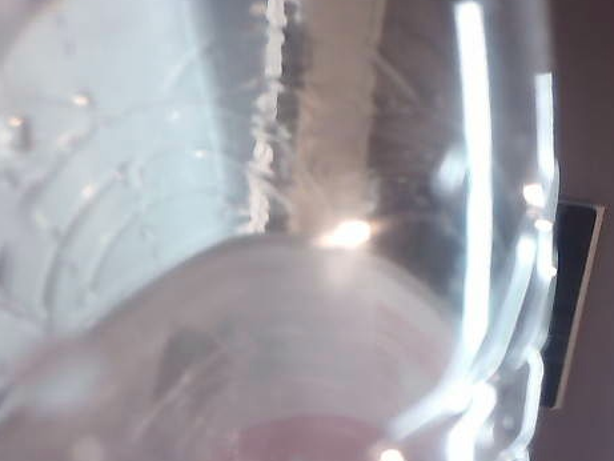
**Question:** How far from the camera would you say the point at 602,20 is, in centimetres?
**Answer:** The camera sees the point at 602,20 at a depth of 48.6 centimetres.

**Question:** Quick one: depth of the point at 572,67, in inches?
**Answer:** The point at 572,67 lies at roughly 19.7 inches from the camera.

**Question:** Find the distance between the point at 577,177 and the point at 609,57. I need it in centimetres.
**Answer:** Between the point at 577,177 and the point at 609,57, the distance is 10.1 centimetres.

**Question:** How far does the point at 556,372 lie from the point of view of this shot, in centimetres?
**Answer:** From the lens, the point at 556,372 is about 54.7 centimetres away.

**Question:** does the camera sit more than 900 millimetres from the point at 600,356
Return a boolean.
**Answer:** false

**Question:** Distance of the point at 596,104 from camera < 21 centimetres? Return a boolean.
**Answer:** false

